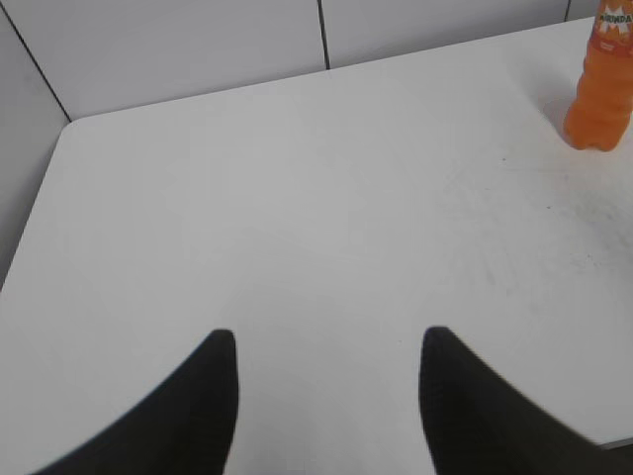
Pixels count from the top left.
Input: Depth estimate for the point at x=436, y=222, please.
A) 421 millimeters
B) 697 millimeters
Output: A
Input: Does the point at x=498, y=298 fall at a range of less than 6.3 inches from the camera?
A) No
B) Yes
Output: A
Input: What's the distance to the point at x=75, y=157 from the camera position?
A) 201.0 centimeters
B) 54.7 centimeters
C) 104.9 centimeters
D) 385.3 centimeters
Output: B
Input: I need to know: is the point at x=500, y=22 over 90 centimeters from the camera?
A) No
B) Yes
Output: A
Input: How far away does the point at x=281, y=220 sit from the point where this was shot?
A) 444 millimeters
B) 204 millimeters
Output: A
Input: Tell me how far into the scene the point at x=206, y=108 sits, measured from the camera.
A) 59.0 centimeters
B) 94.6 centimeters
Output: A
